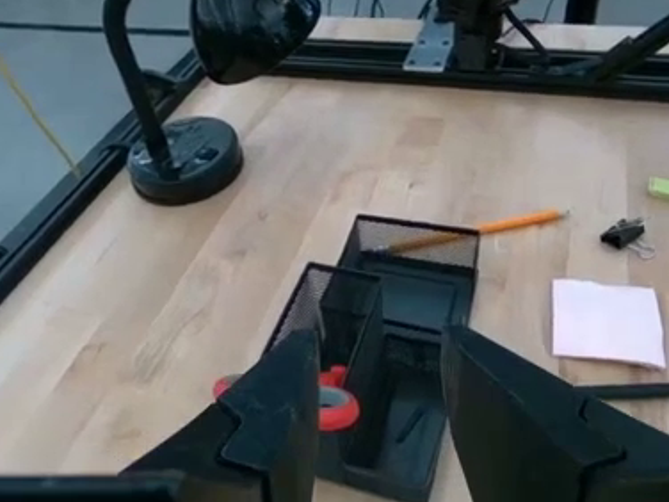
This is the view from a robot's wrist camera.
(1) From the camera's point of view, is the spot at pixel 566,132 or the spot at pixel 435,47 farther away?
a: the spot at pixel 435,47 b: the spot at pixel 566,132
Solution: a: the spot at pixel 435,47
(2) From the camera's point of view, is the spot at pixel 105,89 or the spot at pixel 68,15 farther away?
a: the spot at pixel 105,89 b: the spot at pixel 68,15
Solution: b: the spot at pixel 68,15
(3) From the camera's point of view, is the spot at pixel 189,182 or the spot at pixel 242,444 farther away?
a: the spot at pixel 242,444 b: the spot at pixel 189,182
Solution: b: the spot at pixel 189,182
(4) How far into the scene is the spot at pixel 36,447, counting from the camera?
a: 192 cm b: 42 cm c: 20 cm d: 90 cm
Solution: b: 42 cm
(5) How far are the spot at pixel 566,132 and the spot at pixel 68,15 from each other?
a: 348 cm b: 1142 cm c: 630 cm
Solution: a: 348 cm
